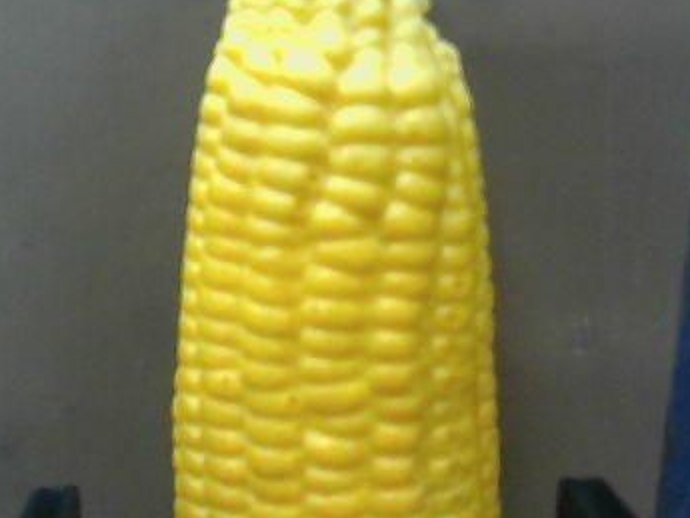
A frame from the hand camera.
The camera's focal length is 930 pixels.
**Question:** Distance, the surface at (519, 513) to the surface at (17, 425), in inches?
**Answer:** around 3.7 in

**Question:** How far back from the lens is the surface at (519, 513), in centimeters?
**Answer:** around 17.0 cm

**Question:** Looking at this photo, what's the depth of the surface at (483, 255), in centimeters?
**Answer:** around 12.9 cm

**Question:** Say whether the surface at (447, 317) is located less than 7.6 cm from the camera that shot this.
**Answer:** no

